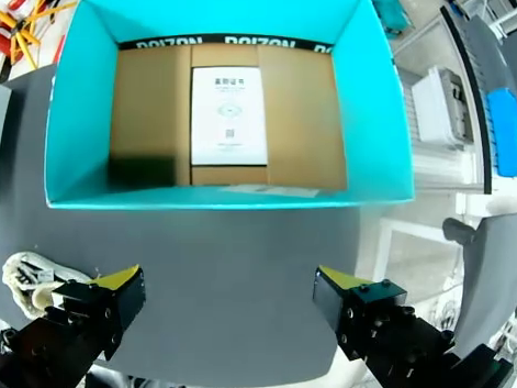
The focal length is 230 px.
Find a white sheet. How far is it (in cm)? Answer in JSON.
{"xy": [229, 117], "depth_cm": 34.4}
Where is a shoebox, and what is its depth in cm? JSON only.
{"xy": [77, 96], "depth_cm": 23.5}
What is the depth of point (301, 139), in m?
0.344
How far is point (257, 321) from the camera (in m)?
0.353
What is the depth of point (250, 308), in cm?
35.2
